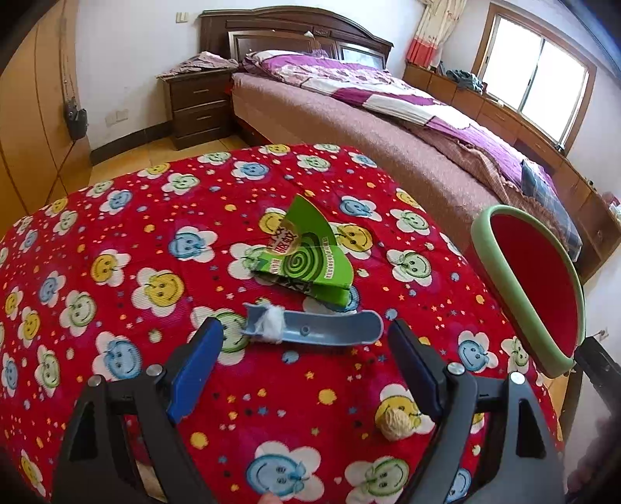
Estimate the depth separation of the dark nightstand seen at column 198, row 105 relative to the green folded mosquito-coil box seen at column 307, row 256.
0.992 metres

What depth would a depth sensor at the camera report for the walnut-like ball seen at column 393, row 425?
0.096 metres

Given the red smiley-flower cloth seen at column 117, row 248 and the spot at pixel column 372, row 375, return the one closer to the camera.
The spot at pixel column 372, row 375

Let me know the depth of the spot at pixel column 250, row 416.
0.099 metres

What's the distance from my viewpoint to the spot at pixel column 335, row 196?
0.222 metres

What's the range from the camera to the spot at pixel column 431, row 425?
0.100 metres

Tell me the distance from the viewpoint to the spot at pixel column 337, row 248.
0.175 metres

